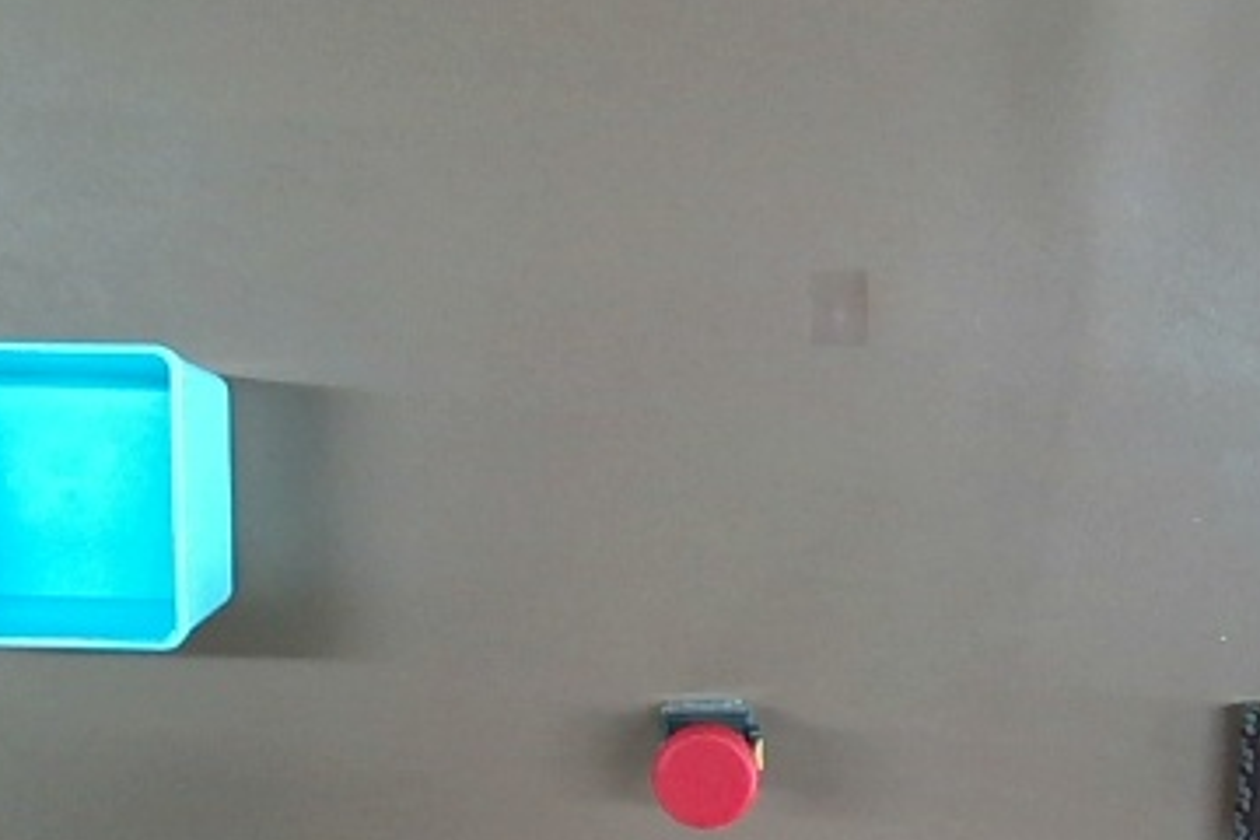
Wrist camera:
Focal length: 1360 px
> For a two-finger grasp, how wide is the red button?
~0.037 m
> So how far away from us is the red button in this picture?
~0.492 m
